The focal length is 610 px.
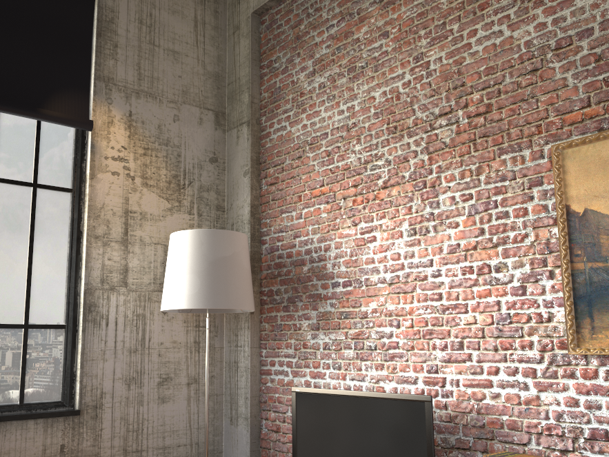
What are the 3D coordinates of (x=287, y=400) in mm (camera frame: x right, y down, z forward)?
(-127, 1323, 4662)

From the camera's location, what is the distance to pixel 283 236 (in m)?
4.94

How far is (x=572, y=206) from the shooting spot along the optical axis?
3.11 metres

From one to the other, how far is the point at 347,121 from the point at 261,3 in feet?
5.26

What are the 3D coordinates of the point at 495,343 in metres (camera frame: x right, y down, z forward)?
(1.05, 0.64, 3.38)

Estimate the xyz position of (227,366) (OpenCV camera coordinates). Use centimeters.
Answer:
(-66, 117, 517)

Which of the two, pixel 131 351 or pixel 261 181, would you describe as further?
pixel 261 181

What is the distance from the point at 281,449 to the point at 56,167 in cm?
276

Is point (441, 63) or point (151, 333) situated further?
point (151, 333)

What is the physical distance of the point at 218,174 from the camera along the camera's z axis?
215 inches

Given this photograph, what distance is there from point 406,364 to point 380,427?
465 millimetres

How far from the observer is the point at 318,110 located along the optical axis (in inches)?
189

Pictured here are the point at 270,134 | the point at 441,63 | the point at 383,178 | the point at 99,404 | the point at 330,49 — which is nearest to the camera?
the point at 441,63

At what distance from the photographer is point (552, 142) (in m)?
3.26

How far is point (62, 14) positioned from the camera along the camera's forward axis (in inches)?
185

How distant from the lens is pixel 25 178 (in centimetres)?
447

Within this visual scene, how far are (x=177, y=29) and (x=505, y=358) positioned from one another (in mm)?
3908

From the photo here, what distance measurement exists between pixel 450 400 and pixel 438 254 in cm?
87

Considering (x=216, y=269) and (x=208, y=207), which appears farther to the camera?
(x=208, y=207)

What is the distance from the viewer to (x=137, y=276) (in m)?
4.81

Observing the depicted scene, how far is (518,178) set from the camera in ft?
11.1

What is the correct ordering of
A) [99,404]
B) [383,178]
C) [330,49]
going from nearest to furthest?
[383,178]
[99,404]
[330,49]

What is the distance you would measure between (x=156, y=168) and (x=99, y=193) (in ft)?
1.82
